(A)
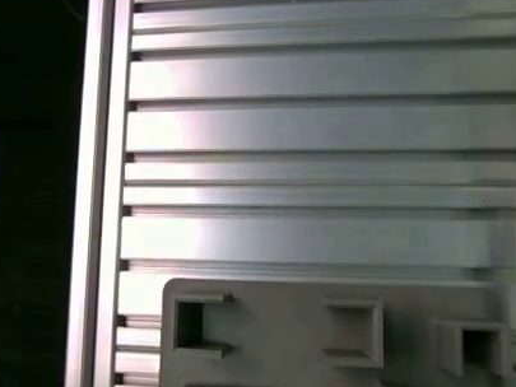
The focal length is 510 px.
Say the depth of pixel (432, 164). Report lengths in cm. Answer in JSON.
{"answer_cm": 36.2}
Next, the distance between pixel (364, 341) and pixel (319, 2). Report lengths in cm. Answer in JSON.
{"answer_cm": 23.6}
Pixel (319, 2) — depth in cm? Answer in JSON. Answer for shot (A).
{"answer_cm": 36.3}
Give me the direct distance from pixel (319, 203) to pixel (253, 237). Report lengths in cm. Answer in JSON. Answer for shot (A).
{"answer_cm": 5.1}
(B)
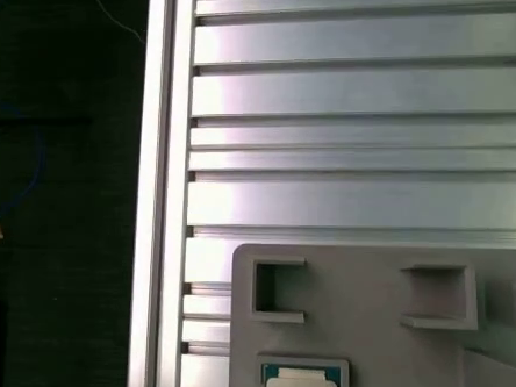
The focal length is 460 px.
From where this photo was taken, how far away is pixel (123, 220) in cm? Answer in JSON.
{"answer_cm": 115.4}
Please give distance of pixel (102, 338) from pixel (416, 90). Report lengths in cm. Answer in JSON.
{"answer_cm": 103.0}
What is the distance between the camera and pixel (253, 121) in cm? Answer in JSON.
{"answer_cm": 31.7}
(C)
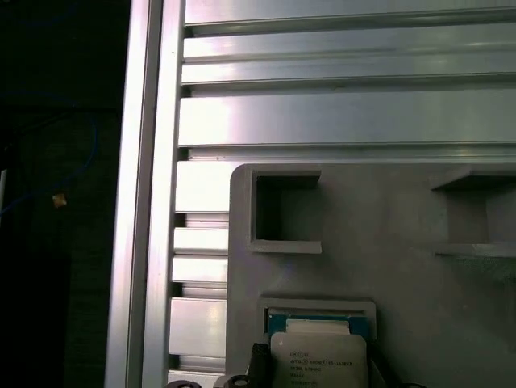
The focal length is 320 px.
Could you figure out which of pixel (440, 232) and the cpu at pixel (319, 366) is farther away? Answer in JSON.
{"answer": "pixel (440, 232)"}
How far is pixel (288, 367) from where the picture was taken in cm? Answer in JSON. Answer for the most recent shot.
{"answer_cm": 11.7}
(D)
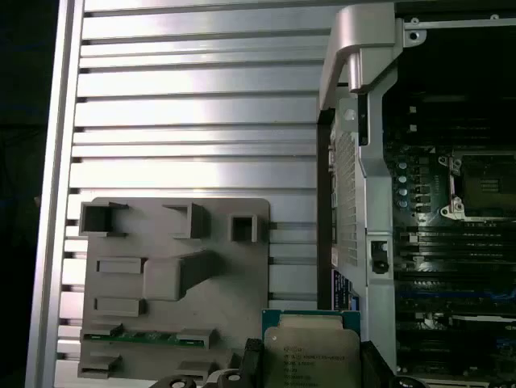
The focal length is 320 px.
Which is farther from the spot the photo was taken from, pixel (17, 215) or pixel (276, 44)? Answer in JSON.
{"answer": "pixel (17, 215)"}
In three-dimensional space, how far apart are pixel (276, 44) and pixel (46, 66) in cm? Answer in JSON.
{"answer_cm": 130.8}
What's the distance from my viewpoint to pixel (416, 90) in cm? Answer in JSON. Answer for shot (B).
{"answer_cm": 32.3}
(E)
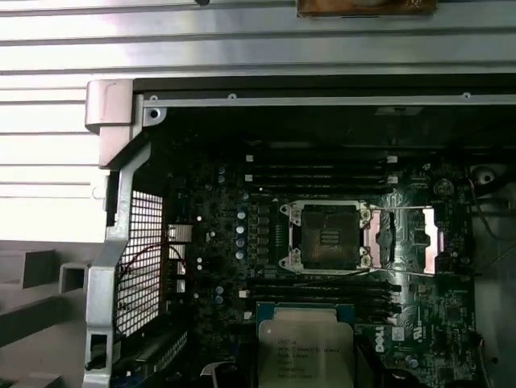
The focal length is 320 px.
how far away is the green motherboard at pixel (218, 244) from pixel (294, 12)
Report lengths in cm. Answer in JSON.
{"answer_cm": 27.3}
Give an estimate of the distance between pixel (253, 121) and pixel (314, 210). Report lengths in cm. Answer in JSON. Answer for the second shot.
{"answer_cm": 7.3}
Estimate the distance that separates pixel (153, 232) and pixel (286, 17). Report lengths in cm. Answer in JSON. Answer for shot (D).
{"answer_cm": 30.5}
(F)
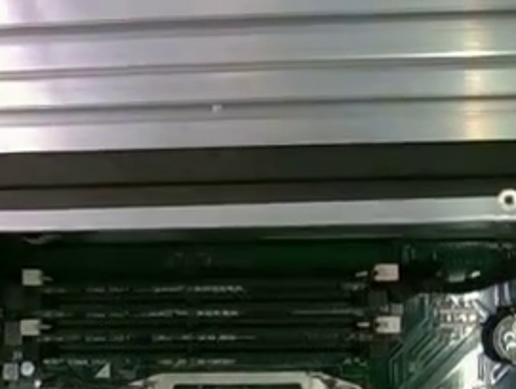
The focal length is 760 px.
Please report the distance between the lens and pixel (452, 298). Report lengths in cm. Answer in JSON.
{"answer_cm": 31.2}
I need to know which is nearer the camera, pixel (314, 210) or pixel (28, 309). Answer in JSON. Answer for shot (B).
{"answer": "pixel (314, 210)"}
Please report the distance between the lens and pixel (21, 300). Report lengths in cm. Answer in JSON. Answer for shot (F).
{"answer_cm": 30.0}
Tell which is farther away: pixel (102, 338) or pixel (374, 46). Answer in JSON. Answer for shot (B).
{"answer": "pixel (102, 338)"}
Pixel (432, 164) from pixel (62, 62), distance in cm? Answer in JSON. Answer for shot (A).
{"answer_cm": 119.9}
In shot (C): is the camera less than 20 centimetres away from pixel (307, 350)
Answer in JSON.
{"answer": true}
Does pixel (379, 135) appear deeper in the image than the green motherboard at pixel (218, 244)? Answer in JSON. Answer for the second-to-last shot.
{"answer": false}
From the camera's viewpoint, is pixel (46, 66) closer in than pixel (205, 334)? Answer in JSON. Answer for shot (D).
{"answer": false}
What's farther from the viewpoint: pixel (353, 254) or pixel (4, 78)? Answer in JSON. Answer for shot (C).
{"answer": "pixel (4, 78)"}
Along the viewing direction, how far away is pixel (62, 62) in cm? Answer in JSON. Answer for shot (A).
{"answer_cm": 131.8}
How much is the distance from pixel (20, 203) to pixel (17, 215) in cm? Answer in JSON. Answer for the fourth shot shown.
{"answer_cm": 4.6}
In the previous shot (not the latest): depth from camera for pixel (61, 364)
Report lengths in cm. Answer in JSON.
{"answer_cm": 33.6}
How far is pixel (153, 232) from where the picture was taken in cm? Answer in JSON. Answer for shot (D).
{"answer_cm": 37.0}
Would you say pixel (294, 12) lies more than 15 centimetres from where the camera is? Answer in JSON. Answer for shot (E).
{"answer": true}
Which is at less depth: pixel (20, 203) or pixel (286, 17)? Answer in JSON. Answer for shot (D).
{"answer": "pixel (286, 17)"}
